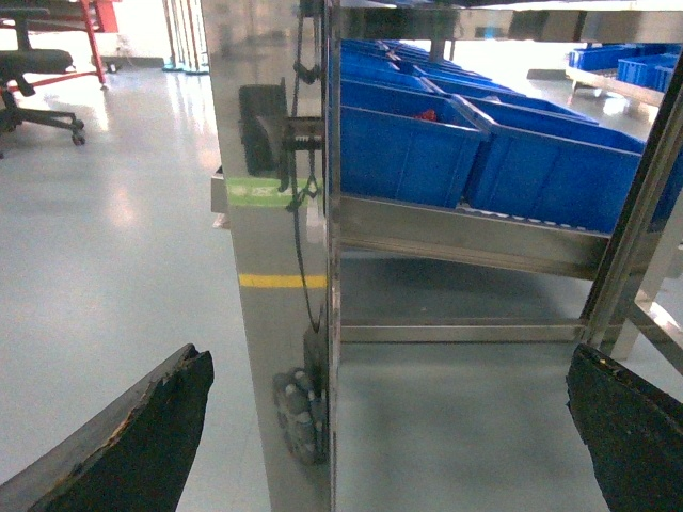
From the viewpoint of this photo, the spot at (27, 477) is 6.1 centimetres away.
The distance separating the spot at (536, 266) and the spot at (494, 185) is roughly 20.2 centimetres.
The real-world distance between the spot at (27, 477) and the spot at (200, 418) is approximately 3.9 centimetres.
The additional distance from the camera to the spot at (433, 111), beyond the spot at (536, 266), is 15.8 centimetres.
The camera sees the spot at (646, 426) at a depth of 7.7 centimetres.
